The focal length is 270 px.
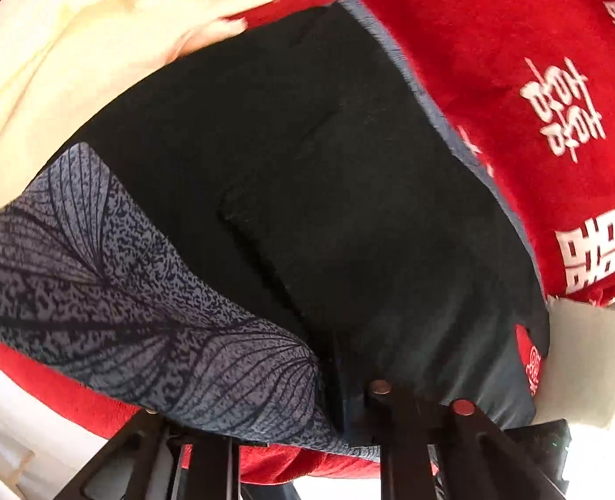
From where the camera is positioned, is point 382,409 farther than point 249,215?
No

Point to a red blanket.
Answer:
(506, 51)

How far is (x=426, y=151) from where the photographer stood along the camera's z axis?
22.6 cm

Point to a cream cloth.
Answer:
(43, 73)

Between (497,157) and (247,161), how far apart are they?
0.452 metres

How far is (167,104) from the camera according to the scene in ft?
0.317

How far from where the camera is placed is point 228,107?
11.2 cm

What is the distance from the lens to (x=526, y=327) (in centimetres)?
34.1

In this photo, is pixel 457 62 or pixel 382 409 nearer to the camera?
pixel 382 409

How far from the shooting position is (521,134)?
1.006 ft

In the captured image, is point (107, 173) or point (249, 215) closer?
point (107, 173)

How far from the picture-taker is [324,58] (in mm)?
155

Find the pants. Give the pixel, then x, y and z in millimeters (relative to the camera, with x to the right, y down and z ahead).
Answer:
[330, 193], at (12, -30, 140)

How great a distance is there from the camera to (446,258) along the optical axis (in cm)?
19.7

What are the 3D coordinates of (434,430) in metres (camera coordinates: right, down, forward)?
(0.037, 0.052, 0.061)

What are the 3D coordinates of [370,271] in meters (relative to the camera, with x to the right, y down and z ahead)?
(0.035, 0.012, 0.149)

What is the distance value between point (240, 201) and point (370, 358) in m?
0.110

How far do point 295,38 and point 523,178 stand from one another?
1.508 feet

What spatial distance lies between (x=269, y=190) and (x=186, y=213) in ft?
0.131

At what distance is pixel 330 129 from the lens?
0.480ft
